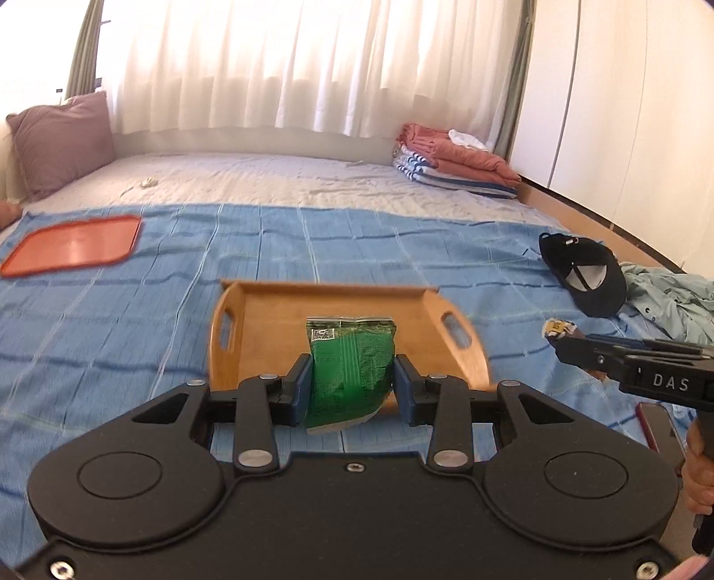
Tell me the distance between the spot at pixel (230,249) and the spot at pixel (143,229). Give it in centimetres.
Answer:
From the spot at pixel (230,249) to the spot at pixel (143,229) it is 25 centimetres.
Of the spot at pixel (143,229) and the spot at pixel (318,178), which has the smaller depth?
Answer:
Weighing the spot at pixel (143,229) against the spot at pixel (318,178) for camera distance, the nearer is the spot at pixel (143,229).
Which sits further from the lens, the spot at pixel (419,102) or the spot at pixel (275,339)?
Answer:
When the spot at pixel (275,339) and the spot at pixel (419,102) are compared by camera distance, the farther is the spot at pixel (419,102).
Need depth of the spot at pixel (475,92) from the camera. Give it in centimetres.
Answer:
Looking through the camera, the spot at pixel (475,92) is about 158 centimetres away.
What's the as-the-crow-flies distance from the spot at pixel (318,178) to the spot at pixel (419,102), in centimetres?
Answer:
A straight line from the spot at pixel (318,178) to the spot at pixel (419,102) would be 82 centimetres long.
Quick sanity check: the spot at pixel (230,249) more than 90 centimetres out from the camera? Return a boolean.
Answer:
false
